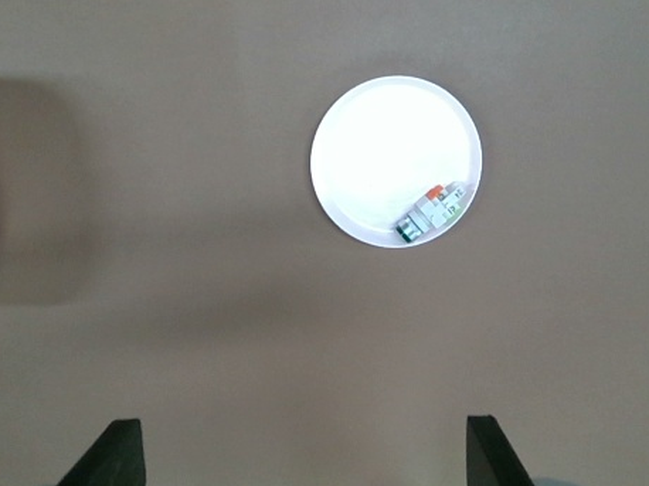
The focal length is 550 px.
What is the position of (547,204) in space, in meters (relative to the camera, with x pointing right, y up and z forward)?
(0.251, 0.043, 0.607)

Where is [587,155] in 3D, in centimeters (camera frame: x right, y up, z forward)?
(29.1, 9.7, 59.3)

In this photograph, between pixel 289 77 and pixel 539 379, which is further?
pixel 539 379

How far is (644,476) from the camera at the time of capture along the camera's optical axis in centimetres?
68.1

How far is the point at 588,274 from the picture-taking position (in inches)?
24.54

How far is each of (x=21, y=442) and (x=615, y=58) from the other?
83.1cm

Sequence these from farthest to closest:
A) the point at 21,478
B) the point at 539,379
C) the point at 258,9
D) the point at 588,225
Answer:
1. the point at 21,478
2. the point at 539,379
3. the point at 588,225
4. the point at 258,9

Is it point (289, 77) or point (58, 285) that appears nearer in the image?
point (289, 77)

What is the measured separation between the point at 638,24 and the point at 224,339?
57.6 centimetres

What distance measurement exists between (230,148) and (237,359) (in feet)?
0.82

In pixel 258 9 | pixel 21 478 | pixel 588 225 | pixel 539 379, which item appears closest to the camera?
pixel 258 9

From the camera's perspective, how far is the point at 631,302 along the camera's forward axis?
0.63 metres

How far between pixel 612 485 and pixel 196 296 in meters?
0.57

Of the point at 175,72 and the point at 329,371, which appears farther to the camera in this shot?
the point at 329,371

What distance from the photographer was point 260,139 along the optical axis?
60.2 centimetres

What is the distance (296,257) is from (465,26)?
311 mm

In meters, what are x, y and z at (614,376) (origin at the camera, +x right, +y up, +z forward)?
(0.349, -0.161, 0.651)

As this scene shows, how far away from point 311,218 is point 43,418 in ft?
1.37

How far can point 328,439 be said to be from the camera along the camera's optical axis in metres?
0.68

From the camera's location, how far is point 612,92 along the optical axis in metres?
0.58

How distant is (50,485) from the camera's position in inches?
27.95

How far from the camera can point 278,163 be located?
1.993 feet

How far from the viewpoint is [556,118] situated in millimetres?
585
